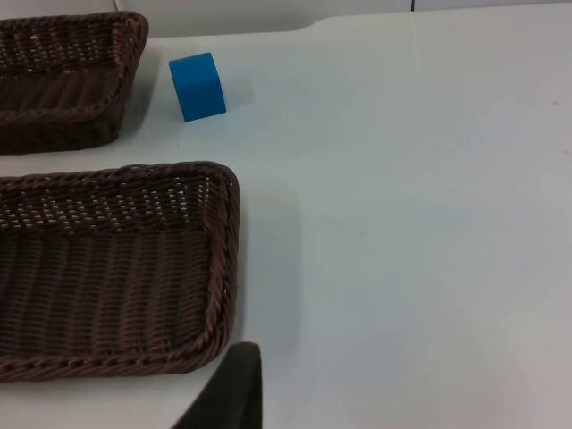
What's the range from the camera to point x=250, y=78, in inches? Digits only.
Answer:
26.1
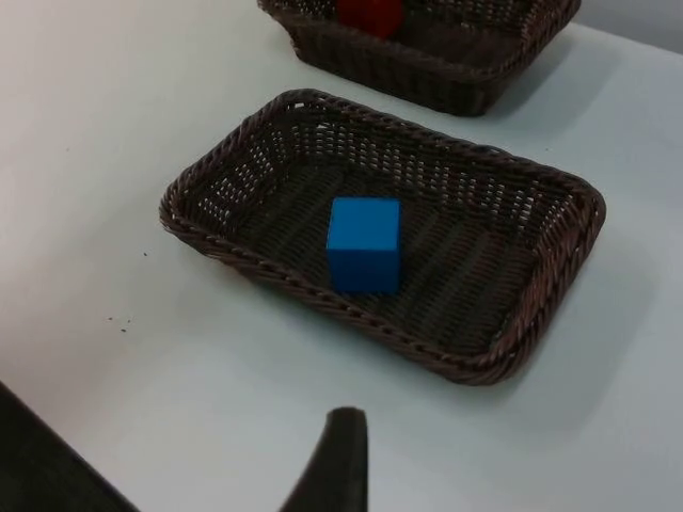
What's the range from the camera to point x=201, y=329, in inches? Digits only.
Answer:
19.1
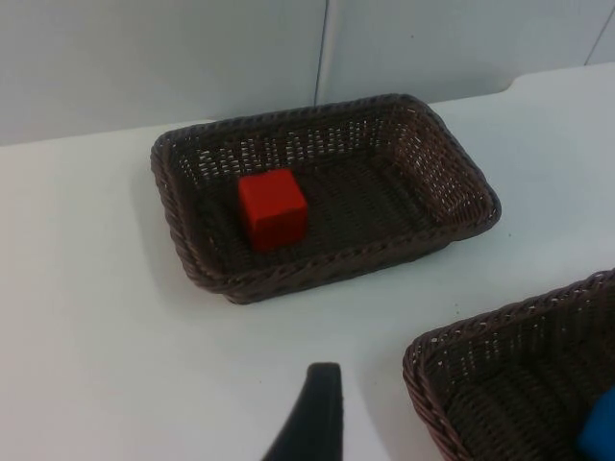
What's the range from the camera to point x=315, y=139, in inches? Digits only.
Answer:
23.9
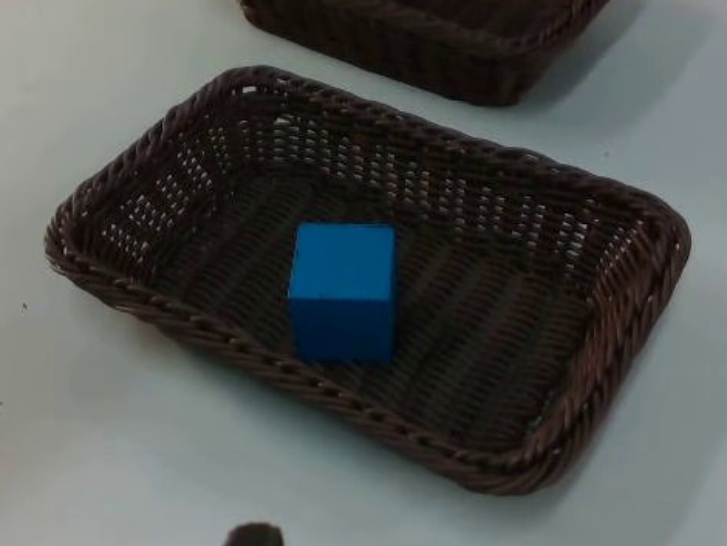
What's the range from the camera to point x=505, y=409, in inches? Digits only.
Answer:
18.1
